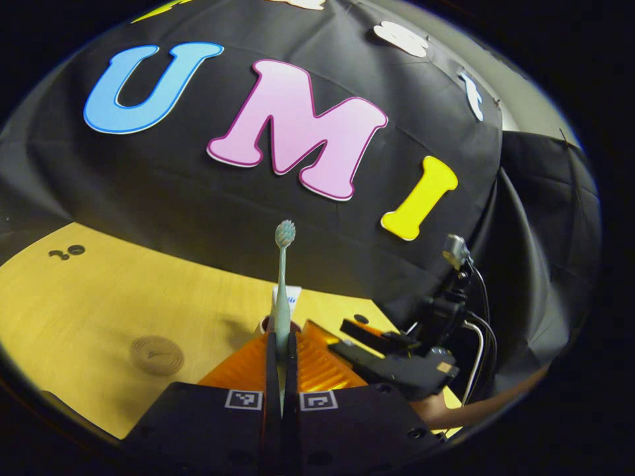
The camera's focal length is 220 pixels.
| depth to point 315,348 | 11 cm. |
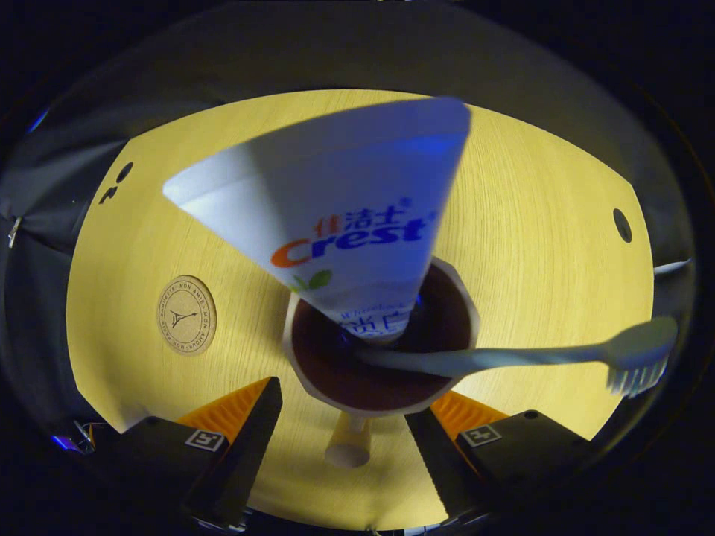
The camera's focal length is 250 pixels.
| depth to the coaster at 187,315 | 20 cm. |
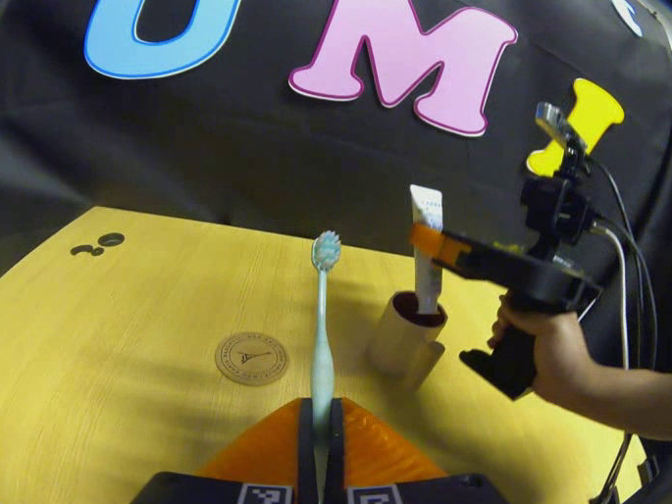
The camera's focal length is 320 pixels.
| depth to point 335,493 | 6 cm. |
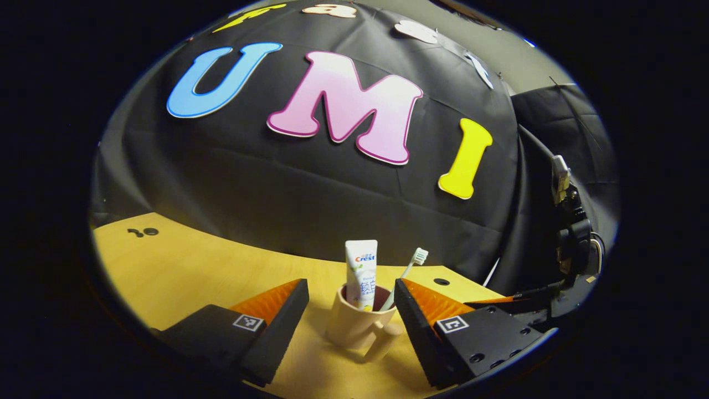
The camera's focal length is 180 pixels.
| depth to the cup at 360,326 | 15 cm. |
